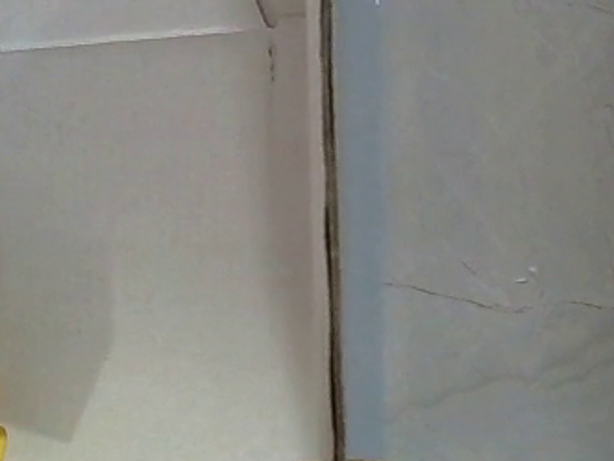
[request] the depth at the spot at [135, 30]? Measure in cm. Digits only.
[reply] 22.2
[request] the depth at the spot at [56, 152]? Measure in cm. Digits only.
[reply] 23.1
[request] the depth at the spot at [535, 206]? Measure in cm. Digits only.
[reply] 19.3
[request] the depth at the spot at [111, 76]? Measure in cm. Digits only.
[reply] 22.5
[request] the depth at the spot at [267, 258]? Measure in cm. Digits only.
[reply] 21.4
